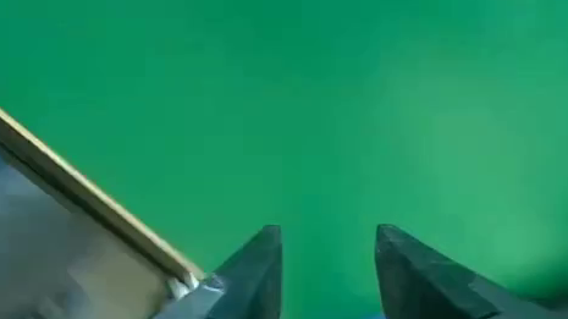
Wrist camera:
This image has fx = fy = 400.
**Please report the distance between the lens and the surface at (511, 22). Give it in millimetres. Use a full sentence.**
In this image, the depth of the surface at (511, 22) is roughly 135 mm.

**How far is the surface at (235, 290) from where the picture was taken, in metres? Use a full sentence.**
The surface at (235, 290) sits 0.068 m from the camera.

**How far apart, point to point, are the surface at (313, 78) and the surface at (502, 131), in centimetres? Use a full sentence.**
Measured point to point, the surface at (313, 78) and the surface at (502, 131) are 7.8 cm apart.

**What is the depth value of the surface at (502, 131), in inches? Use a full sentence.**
The range from the camera to the surface at (502, 131) is 6.1 in.

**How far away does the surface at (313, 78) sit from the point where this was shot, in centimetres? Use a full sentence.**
From the lens, the surface at (313, 78) is about 15.6 cm away.

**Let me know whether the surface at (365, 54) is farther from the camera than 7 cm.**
Yes.

